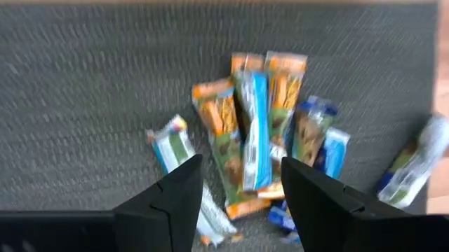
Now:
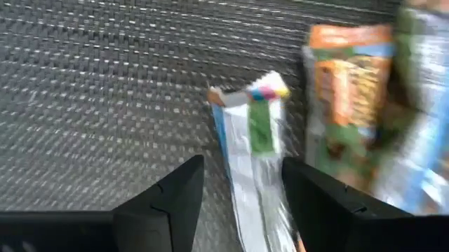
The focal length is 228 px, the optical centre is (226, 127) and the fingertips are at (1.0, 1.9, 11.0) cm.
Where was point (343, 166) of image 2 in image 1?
[228, 157]
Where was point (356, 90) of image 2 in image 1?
[221, 116]
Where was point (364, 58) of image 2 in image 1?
[221, 99]
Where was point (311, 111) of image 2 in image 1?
[207, 131]
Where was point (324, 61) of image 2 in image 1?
[204, 104]
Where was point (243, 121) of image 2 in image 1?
[169, 146]
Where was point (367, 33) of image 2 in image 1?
[218, 85]
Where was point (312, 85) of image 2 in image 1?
[201, 118]
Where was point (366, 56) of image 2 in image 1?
[222, 97]
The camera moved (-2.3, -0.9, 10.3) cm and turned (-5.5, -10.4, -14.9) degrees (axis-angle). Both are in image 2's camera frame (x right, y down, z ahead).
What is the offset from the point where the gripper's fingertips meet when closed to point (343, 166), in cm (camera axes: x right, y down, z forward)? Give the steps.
Same point in image 1: (228, 157)
Lens distortion: small
With the camera's turn undone = (228, 157) rotated by (5.5, 10.4, 14.9) degrees = (264, 140)
Shift in x = 264 - 343 = -79 px
Pixels from centre = 264 - 226 = 38 px
Depth = (focal length * move right - pixels from centre * move ahead) / shift = (228 * (-2.3) - 38 * 10.3) / (-79) = (-524.4 - 391.4) / (-79) = -915.8 / (-79) = 11.6 cm
Right of the camera = (x - centre x) * depth / focal length = (343 - 226) * 11.6 / 228 = 6.0 cm
Down from the camera = (y - centre y) * depth / focal length = (166 - 127) * 11.6 / 228 = 2.0 cm
Offset = (right, down, depth) - fingertips = (6.0, 2.0, 11.6) - (1.0, 1.9, 11.0) = (5.0, 0.1, 0.6) cm
Is that point where the fingertips would close? maybe
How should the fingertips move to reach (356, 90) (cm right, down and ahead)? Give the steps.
Same point in image 1: (221, 116)
Lens distortion: small
With the camera's turn undone = (221, 116) rotated by (5.5, 10.4, 14.9) degrees = (268, 98)
Shift in x = 268 - 356 = -88 px
Pixels from centre = 268 - 226 = 42 px
Depth = (focal length * move right - pixels from centre * move ahead) / shift = (228 * (-2.3) - 42 * 10.3) / (-88) = (-524.4 - 432.6) / (-88) = -957 / (-88) = 10.9 cm
Right of the camera = (x - centre x) * depth / focal length = (356 - 226) * 10.9 / 228 = 6.2 cm
Down from the camera = (y - centre y) * depth / focal length = (90 - 127) * 10.9 / 228 = -1.8 cm
Offset = (right, down, depth) - fingertips = (6.2, -1.8, 10.9) - (1.0, 1.9, 11.0) = (5.2, -3.7, -0.1) cm
Is that point where the fingertips would close? no
